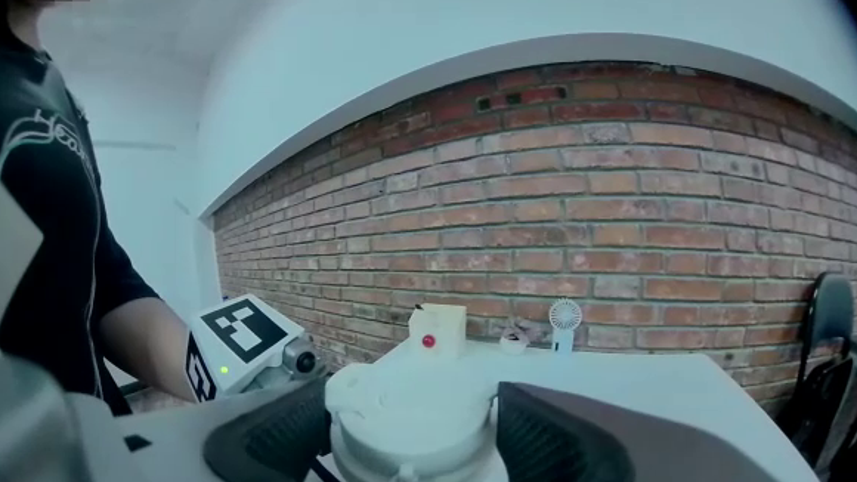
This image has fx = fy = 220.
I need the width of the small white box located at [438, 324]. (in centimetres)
Approximately 12.6 centimetres
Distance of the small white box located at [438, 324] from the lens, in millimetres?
Approximately 493 millimetres
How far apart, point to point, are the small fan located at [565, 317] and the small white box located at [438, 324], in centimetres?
Approximately 28.5 centimetres
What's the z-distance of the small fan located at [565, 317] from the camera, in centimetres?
Approximately 42.4 centimetres
